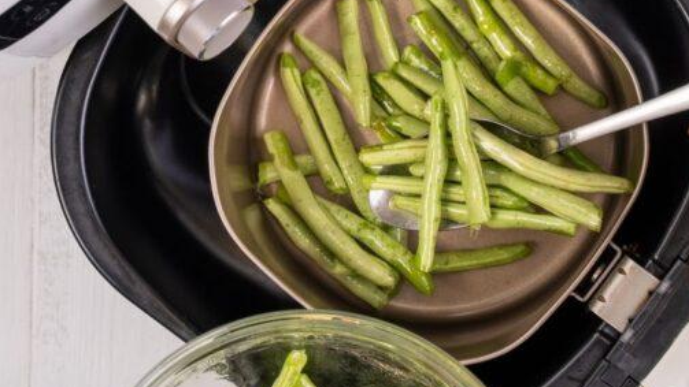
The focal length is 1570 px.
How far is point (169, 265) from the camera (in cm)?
74.8
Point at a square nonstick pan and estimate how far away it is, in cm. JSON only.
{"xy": [456, 296], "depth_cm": 76.5}
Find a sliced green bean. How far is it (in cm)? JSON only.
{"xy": [496, 216], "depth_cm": 73.1}
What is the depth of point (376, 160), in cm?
74.4
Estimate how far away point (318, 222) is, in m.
0.748
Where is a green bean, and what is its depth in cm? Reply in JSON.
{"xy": [523, 190], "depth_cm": 72.7}
